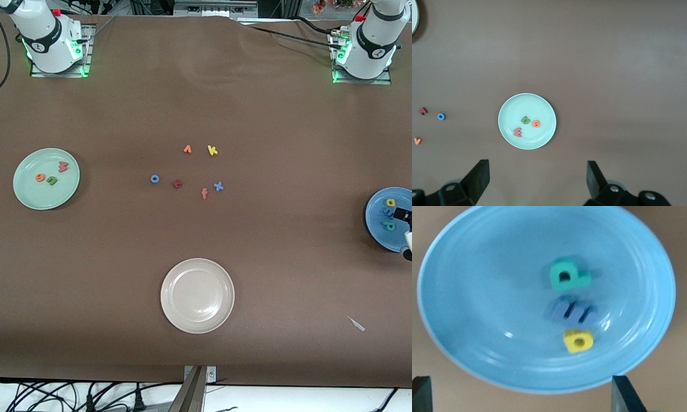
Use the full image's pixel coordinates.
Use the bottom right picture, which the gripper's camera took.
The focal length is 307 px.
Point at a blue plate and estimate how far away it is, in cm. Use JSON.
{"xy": [446, 312], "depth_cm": 25.2}
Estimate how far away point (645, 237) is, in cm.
20.4
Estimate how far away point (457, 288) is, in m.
0.246
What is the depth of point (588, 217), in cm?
20.7
